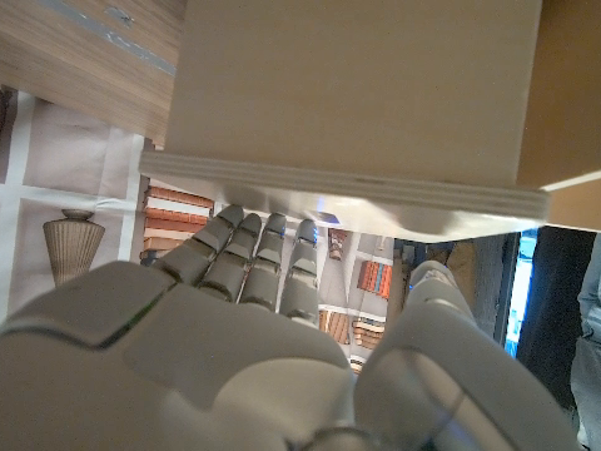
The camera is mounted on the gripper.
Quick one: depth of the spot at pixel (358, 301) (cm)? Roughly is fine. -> 118
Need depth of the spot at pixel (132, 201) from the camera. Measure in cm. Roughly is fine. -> 48
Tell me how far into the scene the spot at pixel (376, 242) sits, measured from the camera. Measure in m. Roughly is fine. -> 1.23
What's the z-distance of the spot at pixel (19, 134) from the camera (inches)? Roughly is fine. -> 14
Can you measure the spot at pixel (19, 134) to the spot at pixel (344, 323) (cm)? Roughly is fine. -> 106
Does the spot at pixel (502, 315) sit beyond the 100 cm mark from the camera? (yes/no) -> Yes.
